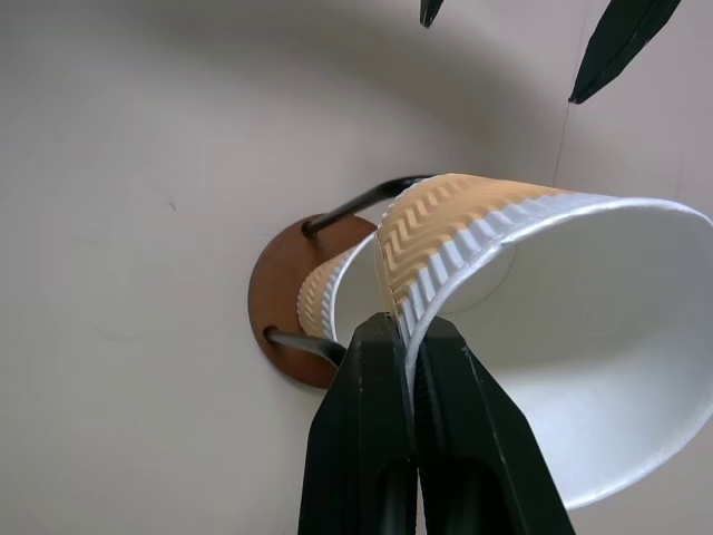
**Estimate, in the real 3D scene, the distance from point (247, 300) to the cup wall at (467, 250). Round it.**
20 cm.

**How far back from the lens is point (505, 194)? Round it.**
9 cm.

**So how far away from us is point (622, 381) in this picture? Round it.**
10 cm.

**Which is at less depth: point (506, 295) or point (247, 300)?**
Point (506, 295).

